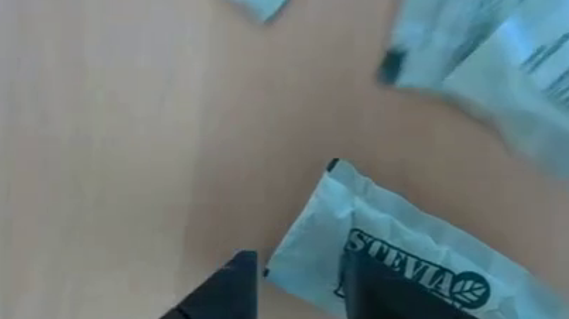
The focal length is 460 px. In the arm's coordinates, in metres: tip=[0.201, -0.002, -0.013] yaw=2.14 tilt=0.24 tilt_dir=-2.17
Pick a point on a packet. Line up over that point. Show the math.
Packet: at (356, 219)
Spot straight below the gripper: (287, 270)
Error right in the image ≈ 0.014 m
Error up in the image ≈ 0.013 m
Image right, in the arm's axes = (cos(yaw), sin(yaw)) = (cos(2.14), sin(2.14)) = (-0.539, 0.842)
Image up, in the arm's axes = (-sin(yaw), cos(yaw)) = (-0.842, -0.539)
Move = error right × image right + error up × image up = 0.014 × (-0.539, 0.842) + 0.013 × (-0.842, -0.539) = (-0.018, 0.005) m
Target = tip + move = (0.201, -0.002) + (-0.018, 0.005) = (0.183, 0.003) m
Length of the move = √((-0.018)² + 0.005²) = 0.019 m
Lined up before the move (within 0.02 m)? 0.019 < 0.02, so yes
